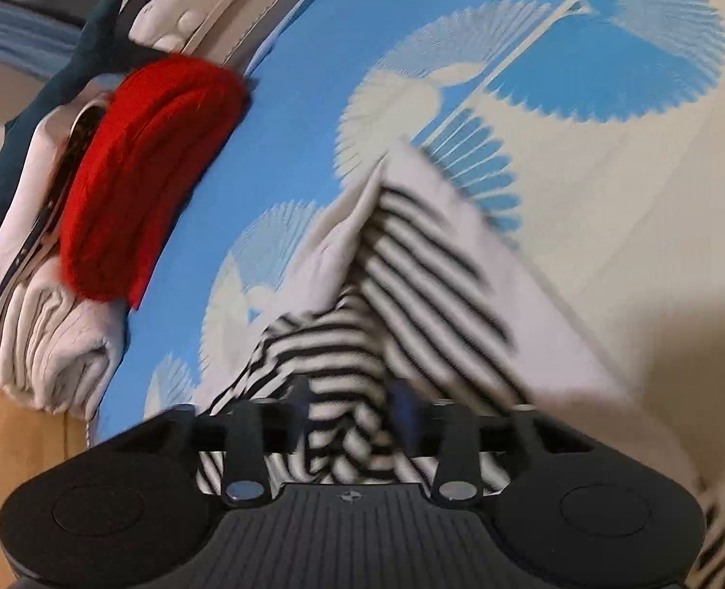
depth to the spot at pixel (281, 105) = 502 millimetres
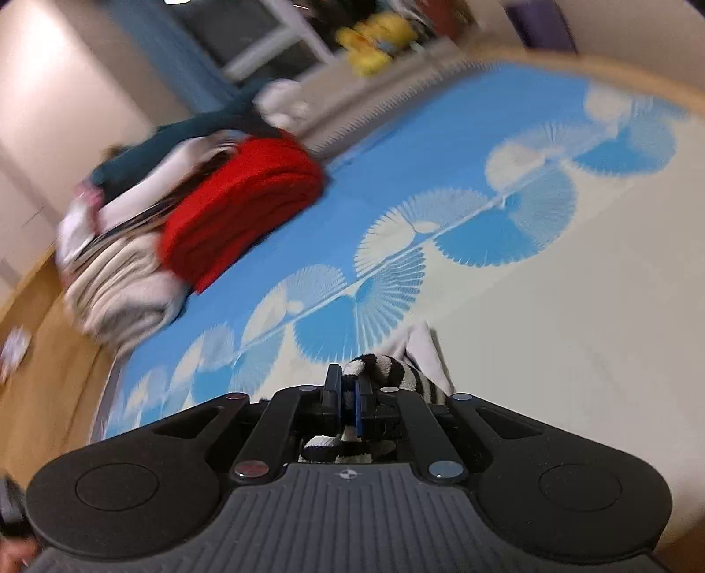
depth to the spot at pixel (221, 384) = 648 millimetres
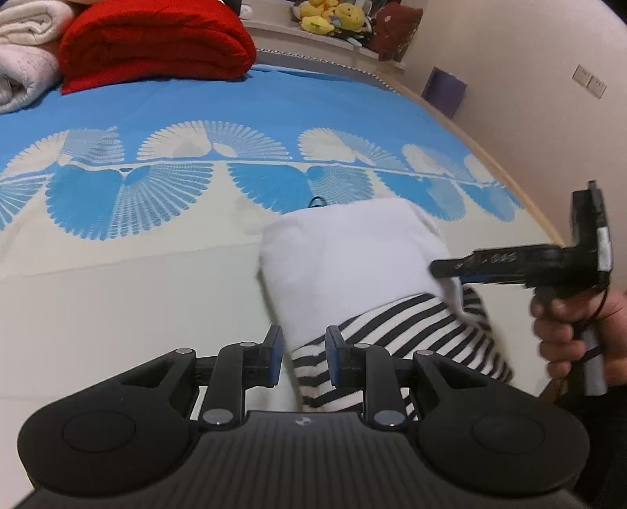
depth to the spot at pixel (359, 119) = 774 millimetres
